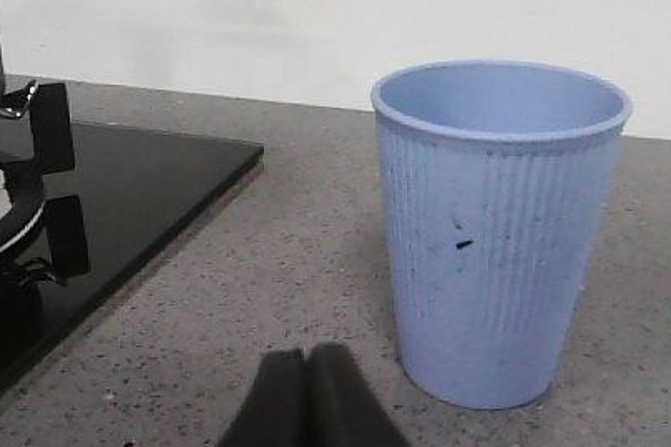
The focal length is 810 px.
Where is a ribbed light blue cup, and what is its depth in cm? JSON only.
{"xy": [499, 150], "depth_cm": 22.9}
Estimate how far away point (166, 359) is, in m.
0.32
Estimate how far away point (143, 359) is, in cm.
31.9
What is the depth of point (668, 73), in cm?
52.0
